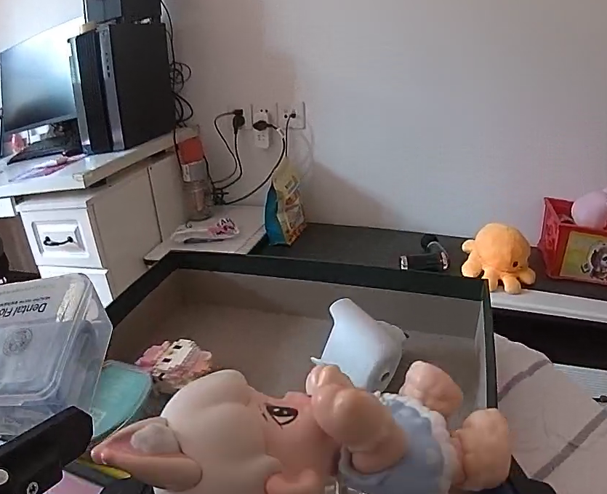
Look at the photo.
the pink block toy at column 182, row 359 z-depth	30.2 cm.
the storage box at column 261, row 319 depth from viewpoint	38.7 cm.
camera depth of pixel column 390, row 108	125.5 cm.
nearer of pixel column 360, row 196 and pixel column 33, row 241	Pixel column 33, row 241.
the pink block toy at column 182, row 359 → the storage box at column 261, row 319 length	9.9 cm.
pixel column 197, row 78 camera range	138.5 cm.
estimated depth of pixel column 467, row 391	29.1 cm.
